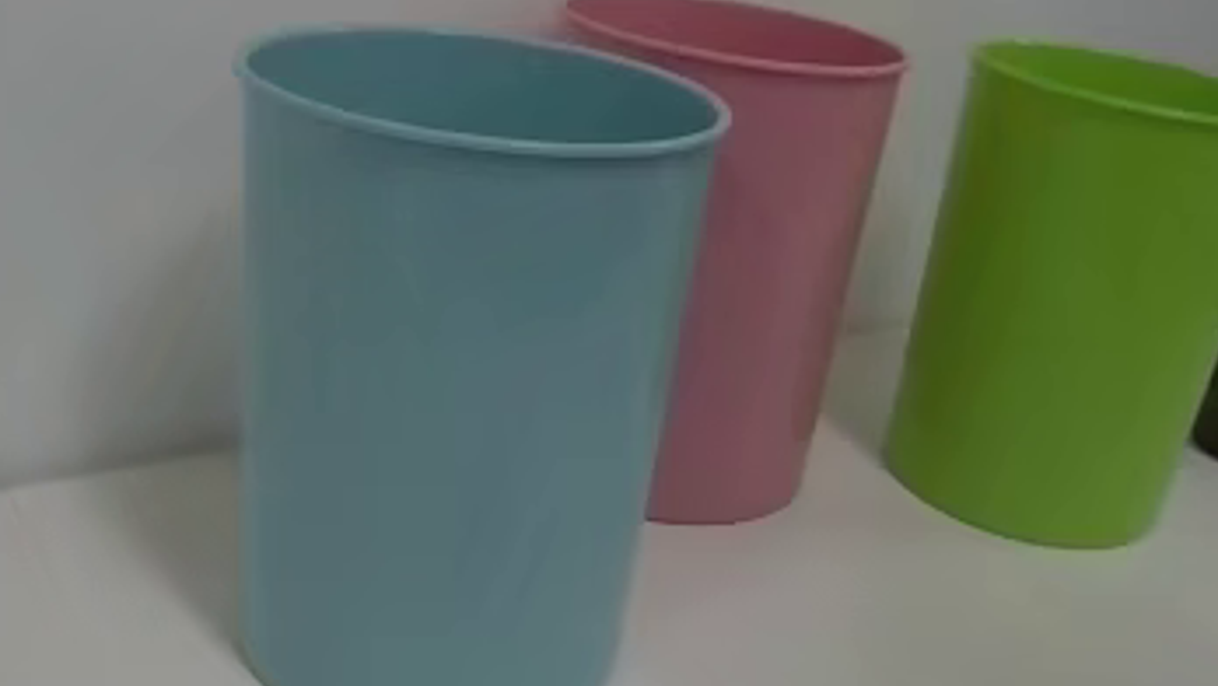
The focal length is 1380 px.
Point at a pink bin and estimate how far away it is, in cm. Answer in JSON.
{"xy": [789, 197], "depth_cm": 54.4}
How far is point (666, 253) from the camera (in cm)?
41.7
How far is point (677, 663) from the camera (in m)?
0.523
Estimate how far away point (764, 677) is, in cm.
52.6
